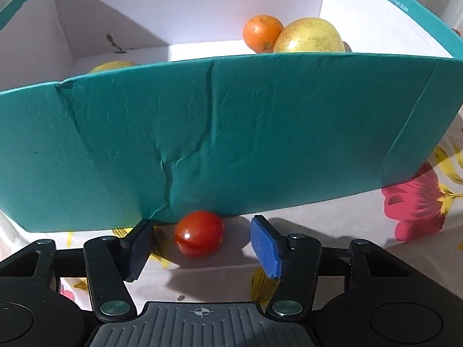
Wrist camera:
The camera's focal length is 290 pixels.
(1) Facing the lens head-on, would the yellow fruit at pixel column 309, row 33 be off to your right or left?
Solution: left
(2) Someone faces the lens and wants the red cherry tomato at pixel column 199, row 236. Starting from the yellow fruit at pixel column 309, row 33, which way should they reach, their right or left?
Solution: right
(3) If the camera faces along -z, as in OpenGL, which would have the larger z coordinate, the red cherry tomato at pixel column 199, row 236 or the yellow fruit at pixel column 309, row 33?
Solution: the red cherry tomato
